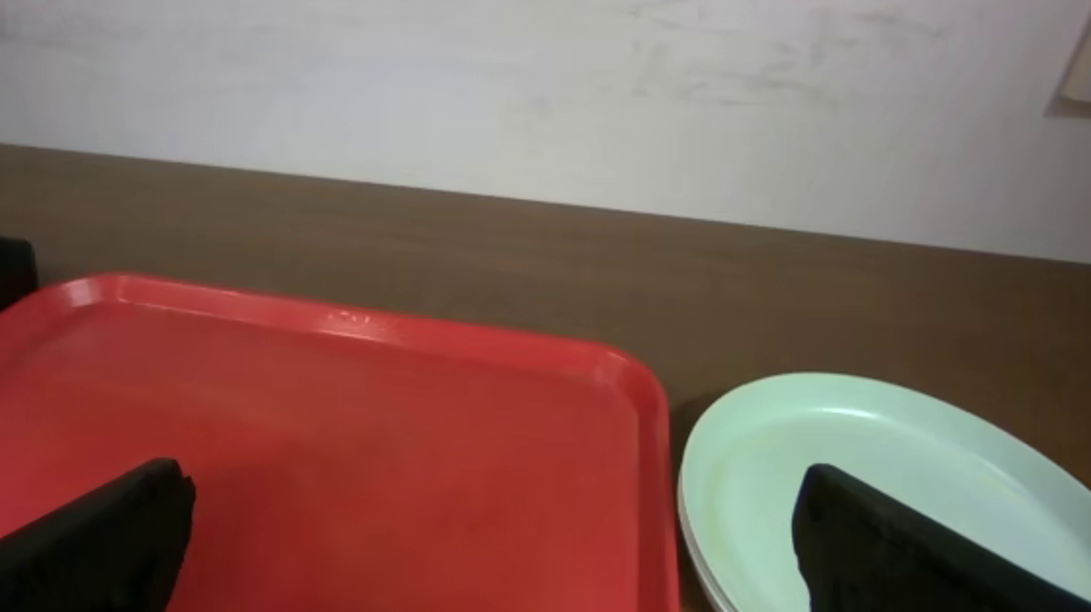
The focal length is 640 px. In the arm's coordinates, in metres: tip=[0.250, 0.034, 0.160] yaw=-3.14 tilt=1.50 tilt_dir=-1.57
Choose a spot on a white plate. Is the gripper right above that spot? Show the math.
White plate: at (792, 421)
Spot straight below the gripper: below the image
Offset right in the image ≈ 0.174 m
Offset up in the image ≈ 0.203 m
Image right, in the arm's axes = (cos(yaw), sin(yaw)) = (cos(-3.14), sin(-3.14)) = (-1.000, -0.002)
Image up, in the arm's axes = (-sin(yaw), cos(yaw)) = (0.002, -1.000)
Move = offset right × image right + offset up × image up = 0.174 × (-1.000, -0.002) + 0.203 × (0.002, -1.000) = (-0.174, -0.203) m
New position = tip + move = (0.250, 0.034) + (-0.174, -0.203) = (0.076, -0.169) m
Length of the move = √((-0.174)² + (-0.203)²) = 0.267 m
Lined up (within 0.02 m)? 0.267 ≥ 0.02, so no
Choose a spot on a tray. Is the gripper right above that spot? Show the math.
Tray: at (423, 458)
Spot straight below the gripper: below the image
Offset right in the image ≈ -0.030 m
Offset up in the image ≈ 0.173 m
Image right, in the arm's axes = (cos(yaw), sin(yaw)) = (cos(-3.14), sin(-3.14)) = (-1.000, -0.002)
Image up, in the arm's axes = (-sin(yaw), cos(yaw)) = (0.002, -1.000)
Move = offset right × image right + offset up × image up = -0.030 × (-1.000, -0.002) + 0.173 × (0.002, -1.000) = (0.030, -0.173) m
New position = tip + move = (0.250, 0.034) + (0.030, -0.173) = (0.280, -0.139) m
Length of the move = √(0.030² + (-0.173)²) = 0.176 m
Lined up (within 0.02 m)? 0.176 ≥ 0.02, so no
